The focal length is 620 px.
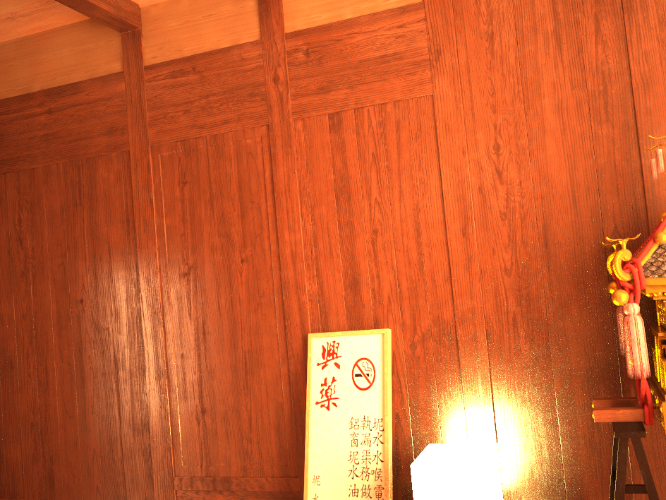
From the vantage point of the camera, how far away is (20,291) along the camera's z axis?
3592mm

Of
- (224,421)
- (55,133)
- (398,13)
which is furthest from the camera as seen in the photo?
(55,133)

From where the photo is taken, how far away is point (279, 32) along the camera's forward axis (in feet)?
9.85

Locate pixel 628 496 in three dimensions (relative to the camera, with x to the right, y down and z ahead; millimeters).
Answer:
(1165, 973, 2377)

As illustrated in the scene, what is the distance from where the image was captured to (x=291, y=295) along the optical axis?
2.95 meters

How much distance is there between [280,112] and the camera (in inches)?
118

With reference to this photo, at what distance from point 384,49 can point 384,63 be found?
0.21 feet

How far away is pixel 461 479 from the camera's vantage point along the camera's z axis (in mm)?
2192

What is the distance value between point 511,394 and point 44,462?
2.53 meters

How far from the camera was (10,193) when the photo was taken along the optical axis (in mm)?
3634

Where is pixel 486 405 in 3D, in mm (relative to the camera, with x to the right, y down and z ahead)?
(646, 653, 2590)

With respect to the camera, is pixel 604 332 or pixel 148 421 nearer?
pixel 604 332

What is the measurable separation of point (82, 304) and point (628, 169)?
109 inches

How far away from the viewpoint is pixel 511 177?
2.58 metres

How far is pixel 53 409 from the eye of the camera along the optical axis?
137 inches

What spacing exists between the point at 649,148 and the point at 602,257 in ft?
1.53

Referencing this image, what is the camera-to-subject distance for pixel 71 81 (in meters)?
3.49

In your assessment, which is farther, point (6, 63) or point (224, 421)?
point (6, 63)

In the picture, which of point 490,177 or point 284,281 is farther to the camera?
point 284,281

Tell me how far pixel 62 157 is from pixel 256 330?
147 centimetres

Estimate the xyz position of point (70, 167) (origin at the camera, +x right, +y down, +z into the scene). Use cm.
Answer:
(-140, -45, 348)

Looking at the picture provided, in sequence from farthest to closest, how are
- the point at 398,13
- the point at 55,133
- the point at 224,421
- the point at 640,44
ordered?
the point at 55,133
the point at 224,421
the point at 398,13
the point at 640,44

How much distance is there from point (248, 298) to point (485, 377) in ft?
3.87
